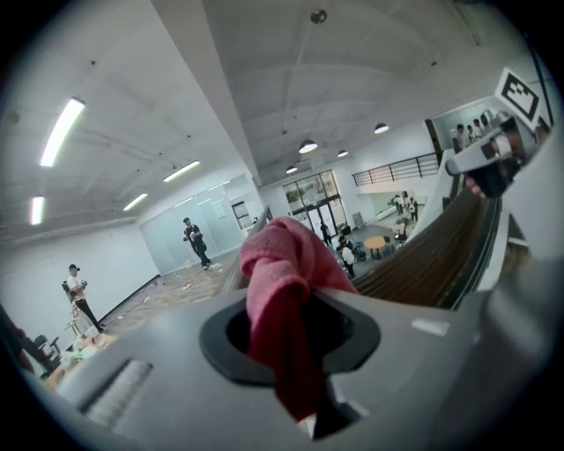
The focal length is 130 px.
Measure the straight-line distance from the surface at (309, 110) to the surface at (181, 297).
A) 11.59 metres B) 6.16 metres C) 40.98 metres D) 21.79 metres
B) 6.16 metres
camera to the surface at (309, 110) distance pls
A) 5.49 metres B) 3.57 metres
B) 3.57 metres
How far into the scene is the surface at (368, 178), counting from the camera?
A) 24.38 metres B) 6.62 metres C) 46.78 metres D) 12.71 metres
B) 6.62 metres
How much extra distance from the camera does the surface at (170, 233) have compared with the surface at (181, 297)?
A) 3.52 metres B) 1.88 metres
B) 1.88 metres
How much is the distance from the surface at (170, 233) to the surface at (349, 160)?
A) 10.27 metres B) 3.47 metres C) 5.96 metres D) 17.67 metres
A) 10.27 metres
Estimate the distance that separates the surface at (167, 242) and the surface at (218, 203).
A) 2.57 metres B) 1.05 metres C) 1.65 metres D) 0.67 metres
A) 2.57 metres
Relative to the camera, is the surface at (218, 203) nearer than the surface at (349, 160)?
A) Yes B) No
A) Yes
